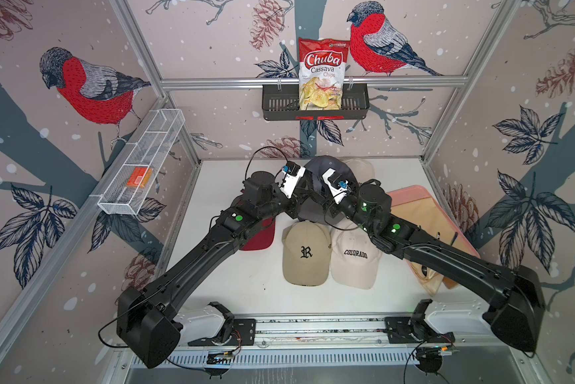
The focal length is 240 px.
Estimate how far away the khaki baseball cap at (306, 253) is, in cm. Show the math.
Edges: (282, 253), (330, 253)
True size ≈ 17.8 cm
Size in the image = 330 − 282 = 48 px
Depth = focal length × true size / size in the image = 240 × 17.8 / 48 = 89.0 cm
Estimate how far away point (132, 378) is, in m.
0.694
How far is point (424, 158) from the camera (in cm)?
125.9
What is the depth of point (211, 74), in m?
0.930
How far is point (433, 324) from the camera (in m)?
0.614
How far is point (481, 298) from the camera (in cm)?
45.4
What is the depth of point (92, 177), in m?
0.669
